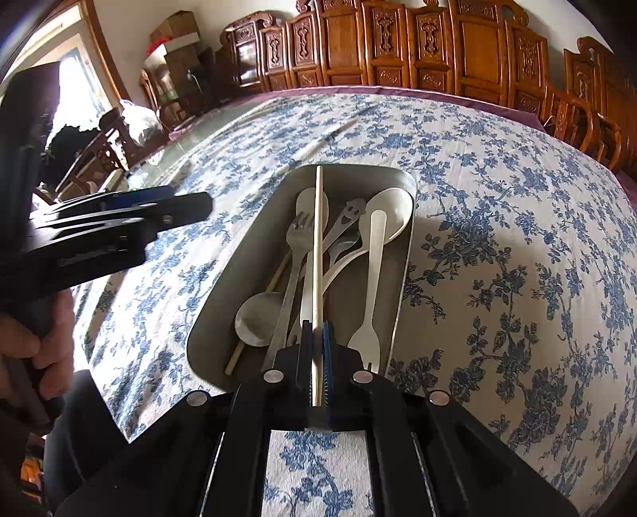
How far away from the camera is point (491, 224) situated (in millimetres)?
208

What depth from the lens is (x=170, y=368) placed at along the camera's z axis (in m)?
0.186

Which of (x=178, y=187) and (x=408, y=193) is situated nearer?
(x=408, y=193)

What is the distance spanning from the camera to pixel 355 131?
1.238 ft

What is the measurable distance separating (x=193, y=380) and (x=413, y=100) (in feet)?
2.169

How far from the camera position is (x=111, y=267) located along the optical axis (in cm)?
7.5

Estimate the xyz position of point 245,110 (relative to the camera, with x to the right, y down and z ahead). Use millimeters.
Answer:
(-230, -503, 640)

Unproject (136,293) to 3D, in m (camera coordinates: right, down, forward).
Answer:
(-0.233, 0.032, 0.253)

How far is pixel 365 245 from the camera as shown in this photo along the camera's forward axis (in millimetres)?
202

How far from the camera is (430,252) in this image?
8.04 inches

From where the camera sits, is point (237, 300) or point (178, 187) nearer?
point (237, 300)

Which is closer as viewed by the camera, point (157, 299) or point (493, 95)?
point (157, 299)

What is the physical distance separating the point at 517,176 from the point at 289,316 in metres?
0.354

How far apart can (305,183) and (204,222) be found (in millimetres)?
155

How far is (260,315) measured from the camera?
190 mm

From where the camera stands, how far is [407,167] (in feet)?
0.938

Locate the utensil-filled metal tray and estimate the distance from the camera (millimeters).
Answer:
(402, 286), 177 millimeters

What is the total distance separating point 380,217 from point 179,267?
9.08 inches
